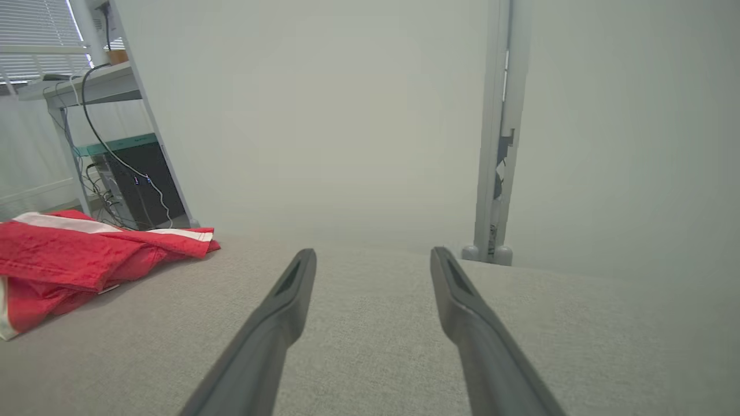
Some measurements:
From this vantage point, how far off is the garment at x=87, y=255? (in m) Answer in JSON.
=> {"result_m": 0.364}
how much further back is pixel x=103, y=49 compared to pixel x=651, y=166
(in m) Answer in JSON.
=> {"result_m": 0.517}
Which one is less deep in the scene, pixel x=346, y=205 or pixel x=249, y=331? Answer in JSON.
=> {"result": "pixel x=249, y=331"}
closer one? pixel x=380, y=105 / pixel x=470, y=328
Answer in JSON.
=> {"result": "pixel x=470, y=328"}
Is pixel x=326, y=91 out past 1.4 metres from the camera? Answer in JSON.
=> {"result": false}
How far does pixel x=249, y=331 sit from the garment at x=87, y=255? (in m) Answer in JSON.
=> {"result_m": 0.451}
